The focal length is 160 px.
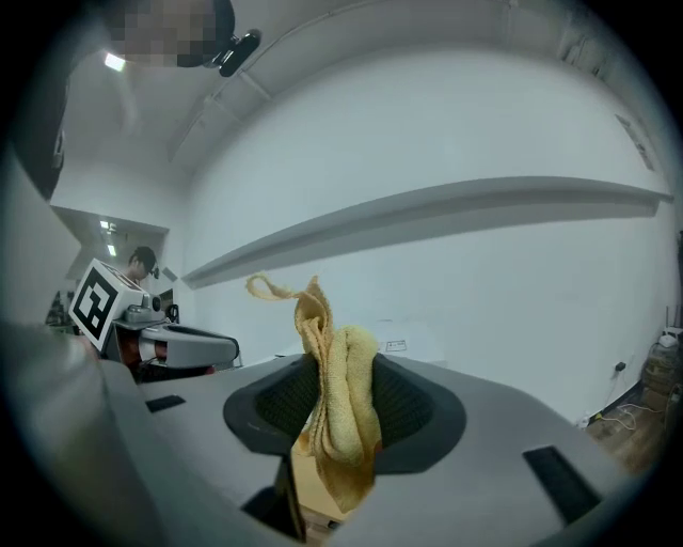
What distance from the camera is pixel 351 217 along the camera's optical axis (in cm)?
75.6

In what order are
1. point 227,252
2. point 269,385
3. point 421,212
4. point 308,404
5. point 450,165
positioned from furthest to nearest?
1. point 227,252
2. point 421,212
3. point 450,165
4. point 308,404
5. point 269,385

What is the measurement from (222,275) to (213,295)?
26.0 cm

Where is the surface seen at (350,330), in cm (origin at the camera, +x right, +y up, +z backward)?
(0.5, -3.6, -9.9)

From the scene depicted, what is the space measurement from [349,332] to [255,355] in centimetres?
127.1

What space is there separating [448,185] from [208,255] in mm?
1650

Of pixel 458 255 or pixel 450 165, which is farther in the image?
pixel 458 255

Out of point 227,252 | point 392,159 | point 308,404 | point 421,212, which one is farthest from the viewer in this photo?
point 227,252

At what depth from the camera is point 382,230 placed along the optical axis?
29.75 inches

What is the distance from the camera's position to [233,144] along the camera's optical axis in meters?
1.191

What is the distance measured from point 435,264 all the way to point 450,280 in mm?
95

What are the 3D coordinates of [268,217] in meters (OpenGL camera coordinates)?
(-0.424, 0.324, -0.834)

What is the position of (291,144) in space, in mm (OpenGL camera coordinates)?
(-326, 821, -830)

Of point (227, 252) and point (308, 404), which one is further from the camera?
point (227, 252)

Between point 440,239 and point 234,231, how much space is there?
4.043 feet

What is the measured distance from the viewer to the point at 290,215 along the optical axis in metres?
0.768

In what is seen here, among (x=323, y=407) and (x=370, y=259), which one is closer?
(x=323, y=407)

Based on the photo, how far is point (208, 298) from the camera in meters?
1.362

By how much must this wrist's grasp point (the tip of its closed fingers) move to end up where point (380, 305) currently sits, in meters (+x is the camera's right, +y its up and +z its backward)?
(0.179, -0.087, -0.623)

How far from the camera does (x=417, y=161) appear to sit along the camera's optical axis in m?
0.549

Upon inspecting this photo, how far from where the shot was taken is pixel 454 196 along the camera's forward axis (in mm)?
589

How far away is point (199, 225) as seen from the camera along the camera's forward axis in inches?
49.90

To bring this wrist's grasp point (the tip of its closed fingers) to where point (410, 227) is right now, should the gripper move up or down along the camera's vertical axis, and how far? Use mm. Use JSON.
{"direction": "up", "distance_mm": 277}

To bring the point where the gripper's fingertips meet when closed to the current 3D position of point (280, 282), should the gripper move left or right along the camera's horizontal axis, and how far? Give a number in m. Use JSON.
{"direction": "left", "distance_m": 0.392}

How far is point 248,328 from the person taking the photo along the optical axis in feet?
3.532

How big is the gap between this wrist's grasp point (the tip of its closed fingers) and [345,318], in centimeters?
70.4

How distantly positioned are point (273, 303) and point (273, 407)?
1027mm
